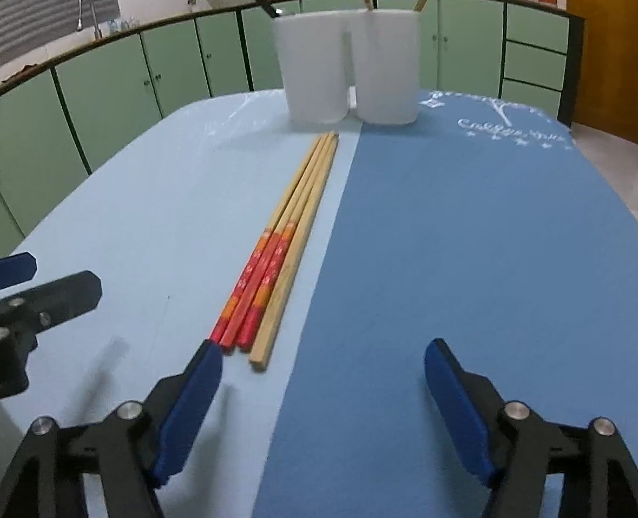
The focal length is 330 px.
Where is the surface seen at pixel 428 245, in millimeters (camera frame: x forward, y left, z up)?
(181, -62, 8)

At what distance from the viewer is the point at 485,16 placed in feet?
4.096

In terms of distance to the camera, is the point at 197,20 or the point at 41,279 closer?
the point at 41,279

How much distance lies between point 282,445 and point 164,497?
0.174ft

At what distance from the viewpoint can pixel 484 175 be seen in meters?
0.233

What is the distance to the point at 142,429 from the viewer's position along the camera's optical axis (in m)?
0.066

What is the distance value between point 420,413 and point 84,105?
1626 millimetres

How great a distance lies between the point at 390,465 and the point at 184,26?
206.2 centimetres

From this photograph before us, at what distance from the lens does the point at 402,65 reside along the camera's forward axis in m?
0.277

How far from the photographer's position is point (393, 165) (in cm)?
25.4

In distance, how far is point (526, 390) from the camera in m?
0.110

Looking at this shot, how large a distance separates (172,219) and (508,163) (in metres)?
0.280

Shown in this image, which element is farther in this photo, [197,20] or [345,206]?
[197,20]

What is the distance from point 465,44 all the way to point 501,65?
23.1 centimetres

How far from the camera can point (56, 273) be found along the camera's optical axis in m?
0.200

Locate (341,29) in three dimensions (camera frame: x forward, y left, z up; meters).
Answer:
(0.263, -0.020, 0.221)

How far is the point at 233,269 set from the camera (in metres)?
0.182

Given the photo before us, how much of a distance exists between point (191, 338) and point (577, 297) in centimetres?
20.3

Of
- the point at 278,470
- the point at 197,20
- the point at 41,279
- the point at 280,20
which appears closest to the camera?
the point at 278,470

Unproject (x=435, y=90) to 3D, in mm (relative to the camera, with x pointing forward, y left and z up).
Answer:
(1687, -684, 997)

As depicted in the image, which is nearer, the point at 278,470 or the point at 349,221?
the point at 278,470

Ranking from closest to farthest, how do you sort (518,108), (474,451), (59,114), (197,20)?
(474,451), (518,108), (59,114), (197,20)

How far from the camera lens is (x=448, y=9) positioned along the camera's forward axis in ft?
4.312
